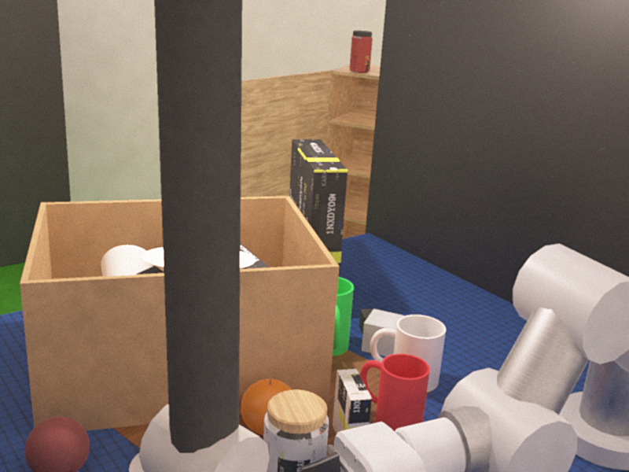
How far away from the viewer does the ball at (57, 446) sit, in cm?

83.7

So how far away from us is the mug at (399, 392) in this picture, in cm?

95.9

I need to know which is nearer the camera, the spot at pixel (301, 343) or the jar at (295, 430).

jar at (295, 430)

